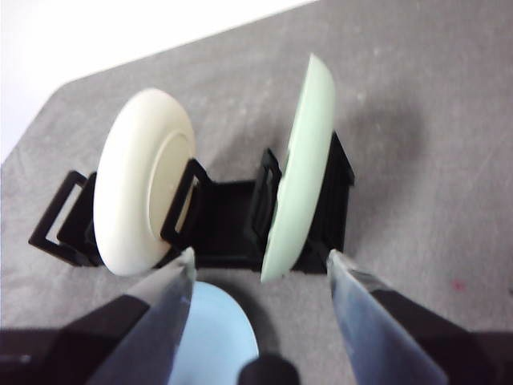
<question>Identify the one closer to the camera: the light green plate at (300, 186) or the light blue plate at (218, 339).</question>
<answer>the light green plate</answer>
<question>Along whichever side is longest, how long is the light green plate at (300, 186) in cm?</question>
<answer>~15.9 cm</answer>
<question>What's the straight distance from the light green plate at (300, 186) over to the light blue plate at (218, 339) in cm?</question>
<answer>~21.3 cm</answer>
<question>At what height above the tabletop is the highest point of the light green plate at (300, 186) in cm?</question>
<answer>~17.6 cm</answer>
